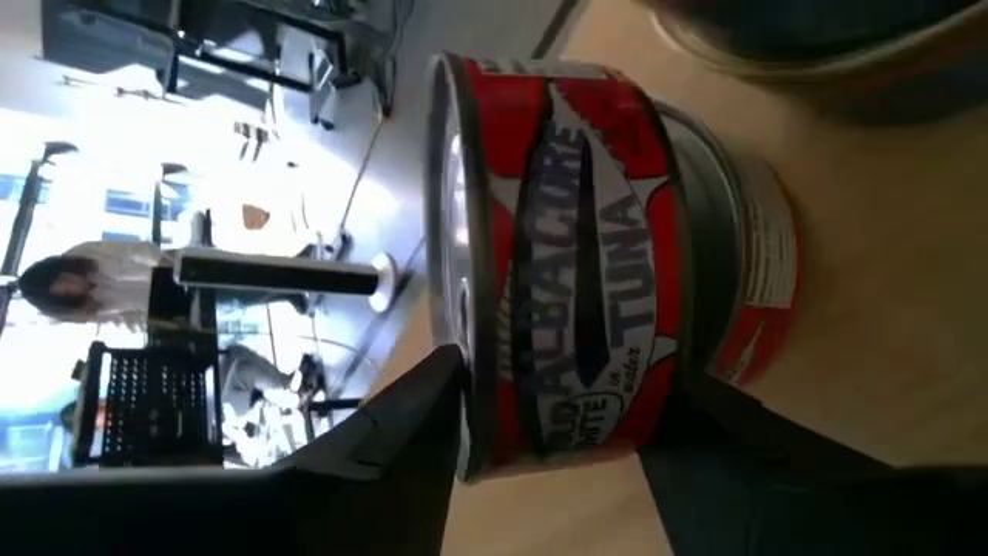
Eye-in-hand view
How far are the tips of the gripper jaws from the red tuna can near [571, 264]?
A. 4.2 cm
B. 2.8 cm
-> A
